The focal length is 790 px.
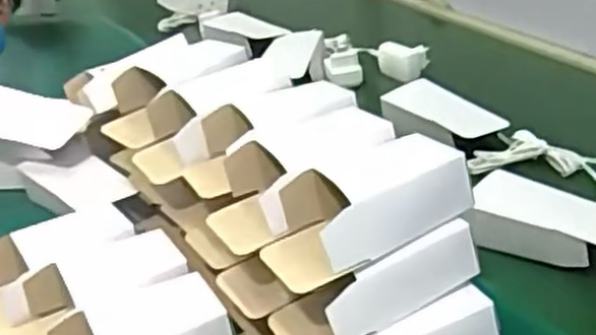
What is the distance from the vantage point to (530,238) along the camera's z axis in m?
0.64

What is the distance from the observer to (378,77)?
3.437 feet

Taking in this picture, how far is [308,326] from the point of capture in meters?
0.55

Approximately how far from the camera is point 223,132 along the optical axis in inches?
26.23

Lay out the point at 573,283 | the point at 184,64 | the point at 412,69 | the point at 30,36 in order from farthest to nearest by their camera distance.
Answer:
1. the point at 30,36
2. the point at 412,69
3. the point at 184,64
4. the point at 573,283

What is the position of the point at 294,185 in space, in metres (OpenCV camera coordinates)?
(-0.002, 0.013, 0.555)

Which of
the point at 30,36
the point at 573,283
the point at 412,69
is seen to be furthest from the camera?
the point at 30,36

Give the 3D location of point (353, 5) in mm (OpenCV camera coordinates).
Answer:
(99, -290, 1405)

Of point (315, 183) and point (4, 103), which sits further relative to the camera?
point (4, 103)

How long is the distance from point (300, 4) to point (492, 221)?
963mm

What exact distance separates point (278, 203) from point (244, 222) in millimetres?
44

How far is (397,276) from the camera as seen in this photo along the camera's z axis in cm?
52.7

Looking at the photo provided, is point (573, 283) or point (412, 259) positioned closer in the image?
point (412, 259)

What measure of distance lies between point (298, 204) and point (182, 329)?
0.12m

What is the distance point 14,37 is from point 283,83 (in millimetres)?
844

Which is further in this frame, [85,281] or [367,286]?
[85,281]

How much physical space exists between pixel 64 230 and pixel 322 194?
253 millimetres

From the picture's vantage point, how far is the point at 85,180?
77.2 centimetres

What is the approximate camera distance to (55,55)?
1.34 meters

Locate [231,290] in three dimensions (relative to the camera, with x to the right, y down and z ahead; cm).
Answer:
(-5.0, 9.3, 59.5)

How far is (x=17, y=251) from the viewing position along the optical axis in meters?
0.67

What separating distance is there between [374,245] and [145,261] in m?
0.21

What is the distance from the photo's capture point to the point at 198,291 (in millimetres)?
592
